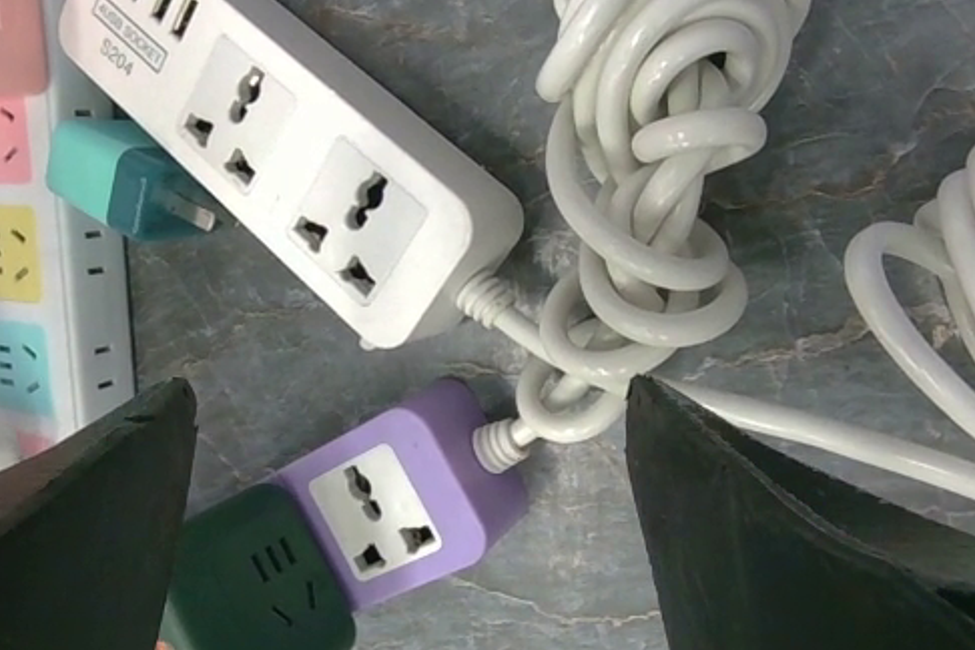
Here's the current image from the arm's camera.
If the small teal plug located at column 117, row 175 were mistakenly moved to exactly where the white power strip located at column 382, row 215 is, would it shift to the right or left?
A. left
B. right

B.

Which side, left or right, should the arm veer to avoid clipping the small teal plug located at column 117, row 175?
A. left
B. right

B.

